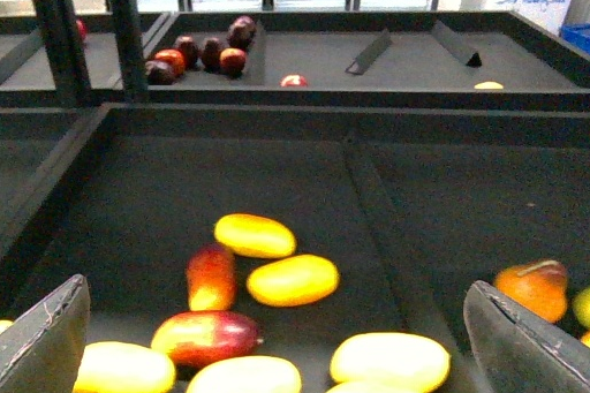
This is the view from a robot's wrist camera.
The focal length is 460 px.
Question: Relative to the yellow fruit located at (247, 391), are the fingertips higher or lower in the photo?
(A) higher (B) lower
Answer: (A) higher

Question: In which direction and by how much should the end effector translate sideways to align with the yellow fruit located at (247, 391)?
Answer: 1 mm left

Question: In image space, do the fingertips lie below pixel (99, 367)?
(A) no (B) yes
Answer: (A) no

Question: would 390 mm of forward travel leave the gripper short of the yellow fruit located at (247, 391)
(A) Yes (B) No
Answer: (B) No

